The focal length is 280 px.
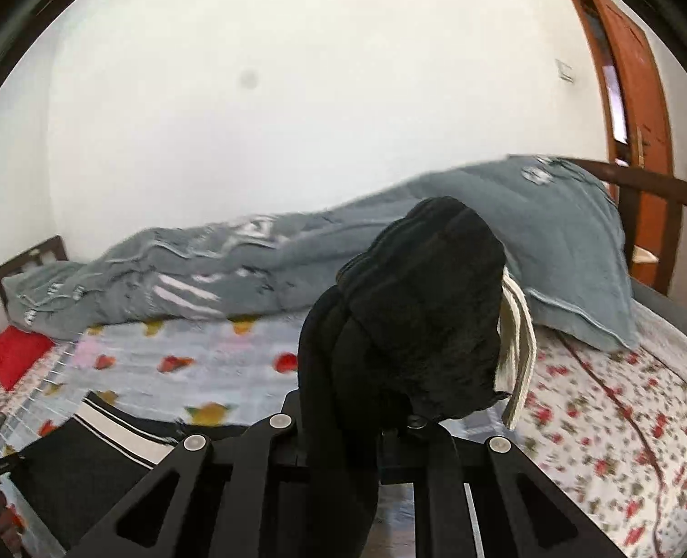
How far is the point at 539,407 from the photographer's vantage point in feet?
0.82

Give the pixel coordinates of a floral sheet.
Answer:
(615, 431)

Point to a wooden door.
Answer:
[633, 91]

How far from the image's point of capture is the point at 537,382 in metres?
0.29

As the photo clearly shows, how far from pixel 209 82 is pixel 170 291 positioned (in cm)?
63.2

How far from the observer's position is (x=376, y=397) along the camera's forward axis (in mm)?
80

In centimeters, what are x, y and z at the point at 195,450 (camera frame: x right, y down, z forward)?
(-4.2, 4.7, 6.0)

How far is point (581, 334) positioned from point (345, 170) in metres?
0.66

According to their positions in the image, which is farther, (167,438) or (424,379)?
(167,438)

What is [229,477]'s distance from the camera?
0.06 m

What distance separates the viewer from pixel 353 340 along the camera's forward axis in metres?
0.08

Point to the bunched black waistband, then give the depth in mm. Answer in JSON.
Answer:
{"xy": [424, 322], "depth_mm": 79}

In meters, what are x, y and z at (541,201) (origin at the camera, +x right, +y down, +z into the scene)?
(0.352, -0.145, 0.397)

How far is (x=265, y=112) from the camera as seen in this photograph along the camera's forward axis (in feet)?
2.18

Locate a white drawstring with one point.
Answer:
[516, 349]

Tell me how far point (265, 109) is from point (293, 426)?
0.81m

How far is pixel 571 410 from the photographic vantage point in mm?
226

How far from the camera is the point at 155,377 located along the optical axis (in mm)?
404

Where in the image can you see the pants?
[83, 462]

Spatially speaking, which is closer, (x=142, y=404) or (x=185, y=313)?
(x=142, y=404)

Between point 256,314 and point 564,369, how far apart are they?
543mm

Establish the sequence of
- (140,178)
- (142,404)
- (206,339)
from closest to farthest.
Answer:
(142,404), (206,339), (140,178)
